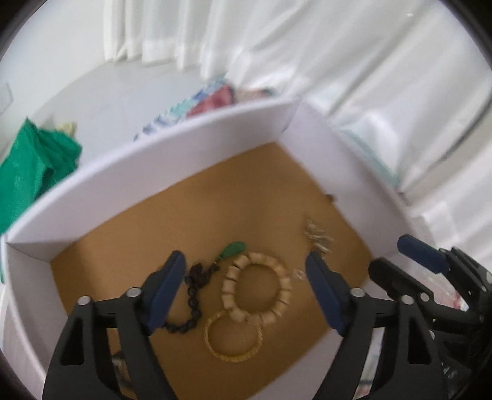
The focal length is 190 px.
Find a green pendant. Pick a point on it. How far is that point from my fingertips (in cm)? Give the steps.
Where the fingertips would meet: pixel (244, 253), depth ≈ 13.1 cm
Green pendant: pixel (234, 247), depth ≈ 22.3 cm
Ahead = object depth − fingertip depth = 22.3 − 13.1 = 9.2 cm
Right of the fingertips ≈ -1.1 cm
Down from the fingertips ≈ 1.8 cm
Distance = √(ahead² + right² + down²) = √(9.2² + (-1.1)² + 1.8²) = 9.4 cm
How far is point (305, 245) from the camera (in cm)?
24.8
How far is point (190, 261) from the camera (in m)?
0.208
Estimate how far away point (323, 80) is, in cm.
32.8
